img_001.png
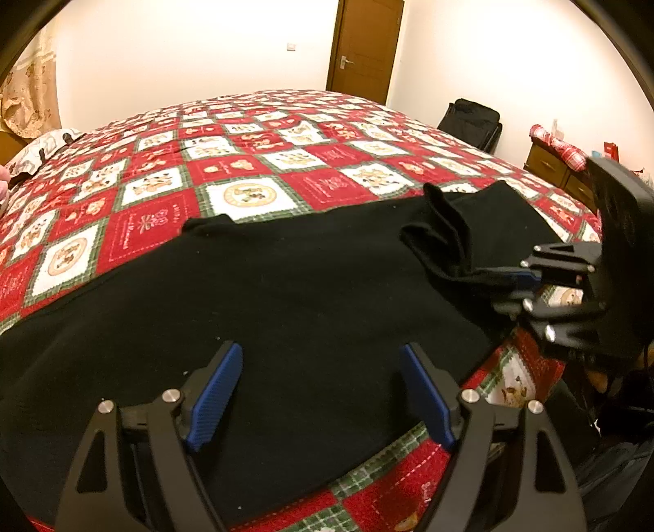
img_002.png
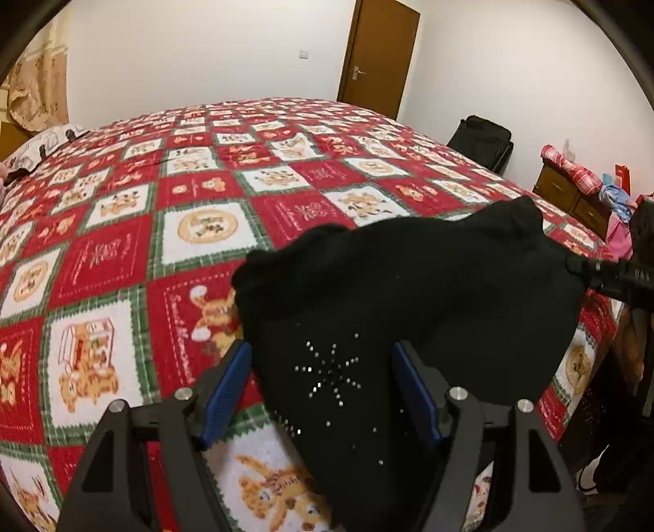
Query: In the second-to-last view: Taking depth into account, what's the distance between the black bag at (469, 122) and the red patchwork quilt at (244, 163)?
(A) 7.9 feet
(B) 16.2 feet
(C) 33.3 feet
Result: (A) 7.9 feet
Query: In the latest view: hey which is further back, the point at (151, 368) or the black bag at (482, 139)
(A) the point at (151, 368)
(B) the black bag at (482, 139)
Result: (B) the black bag at (482, 139)
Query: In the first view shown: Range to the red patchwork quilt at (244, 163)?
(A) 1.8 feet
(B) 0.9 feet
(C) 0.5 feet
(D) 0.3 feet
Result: (B) 0.9 feet
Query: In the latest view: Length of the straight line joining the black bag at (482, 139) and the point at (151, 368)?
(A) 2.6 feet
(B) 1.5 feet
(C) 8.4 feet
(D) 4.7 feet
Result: (C) 8.4 feet
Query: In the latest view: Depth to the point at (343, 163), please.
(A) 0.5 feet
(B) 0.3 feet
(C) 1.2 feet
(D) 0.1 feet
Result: (C) 1.2 feet
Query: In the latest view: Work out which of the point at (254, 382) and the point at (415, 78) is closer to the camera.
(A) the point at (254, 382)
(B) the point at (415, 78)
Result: (A) the point at (254, 382)
